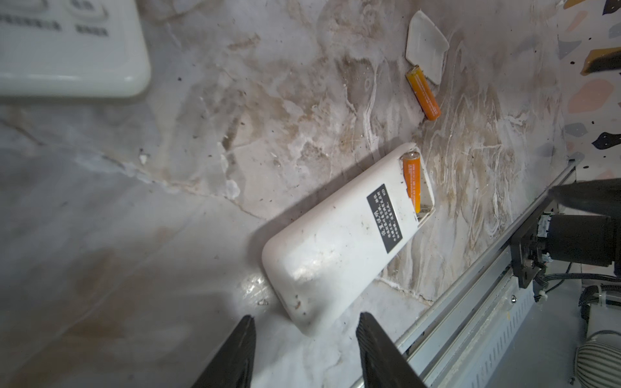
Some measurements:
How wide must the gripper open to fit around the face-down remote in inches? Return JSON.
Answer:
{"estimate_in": 2.1}
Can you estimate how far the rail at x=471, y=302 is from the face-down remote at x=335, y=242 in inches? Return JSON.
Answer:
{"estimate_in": 8.3}
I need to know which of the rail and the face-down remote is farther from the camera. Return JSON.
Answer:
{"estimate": "rail"}
